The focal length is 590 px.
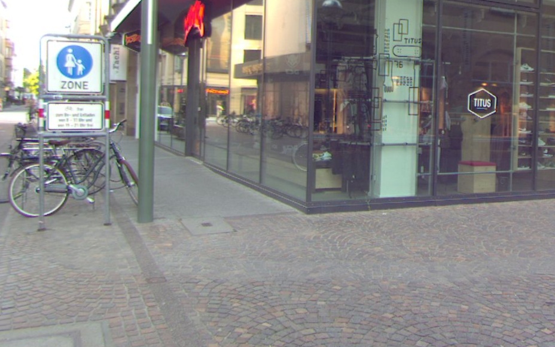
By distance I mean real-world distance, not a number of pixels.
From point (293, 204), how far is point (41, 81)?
3.45 m

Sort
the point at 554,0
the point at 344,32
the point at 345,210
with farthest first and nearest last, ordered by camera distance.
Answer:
the point at 344,32 → the point at 554,0 → the point at 345,210

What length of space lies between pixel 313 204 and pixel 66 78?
11.0 feet

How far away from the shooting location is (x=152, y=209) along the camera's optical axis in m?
8.24

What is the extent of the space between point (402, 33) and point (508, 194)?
309 cm

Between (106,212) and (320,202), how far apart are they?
270cm

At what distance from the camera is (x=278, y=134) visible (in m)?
30.0

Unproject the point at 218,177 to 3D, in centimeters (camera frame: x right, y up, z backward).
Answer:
(-105, -6, -1138)

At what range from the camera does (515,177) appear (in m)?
9.43

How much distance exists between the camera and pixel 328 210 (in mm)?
8134

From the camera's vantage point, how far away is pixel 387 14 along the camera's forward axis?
342 inches

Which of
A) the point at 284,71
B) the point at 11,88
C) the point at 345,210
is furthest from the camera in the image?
the point at 284,71

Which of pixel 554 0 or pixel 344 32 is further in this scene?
pixel 344 32

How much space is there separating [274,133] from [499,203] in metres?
21.7

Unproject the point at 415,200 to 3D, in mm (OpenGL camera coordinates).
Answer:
(2049, -400, -8601)

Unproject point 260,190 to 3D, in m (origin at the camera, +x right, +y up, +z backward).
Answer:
(-0.24, -0.25, -9.73)

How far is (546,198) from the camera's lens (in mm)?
9127

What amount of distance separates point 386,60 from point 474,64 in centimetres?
1008

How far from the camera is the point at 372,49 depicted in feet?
28.9

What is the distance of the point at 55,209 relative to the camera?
753 centimetres

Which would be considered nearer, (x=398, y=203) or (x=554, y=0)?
(x=398, y=203)

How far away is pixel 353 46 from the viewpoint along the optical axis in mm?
21019

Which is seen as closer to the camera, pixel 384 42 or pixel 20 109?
pixel 20 109
